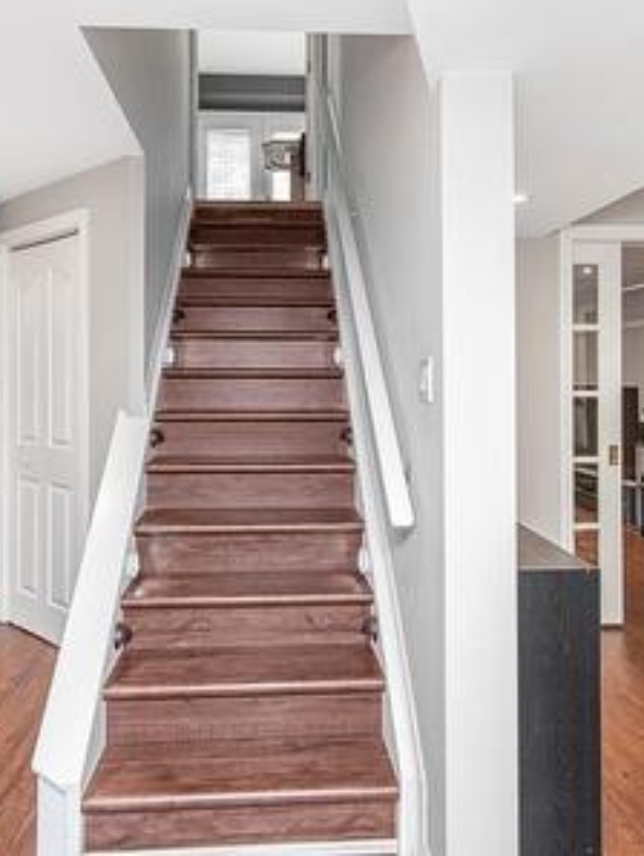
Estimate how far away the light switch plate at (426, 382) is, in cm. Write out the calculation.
Opposite edges: (426, 357), (426, 403)
Physical size ≈ 12.3 cm
Size in the image = 403 − 357 = 46 px
Focal length ≈ 720 px
Depth = focal length × physical size ÷ size in the image = 720 × 12.3 ÷ 46 = 192.5 cm
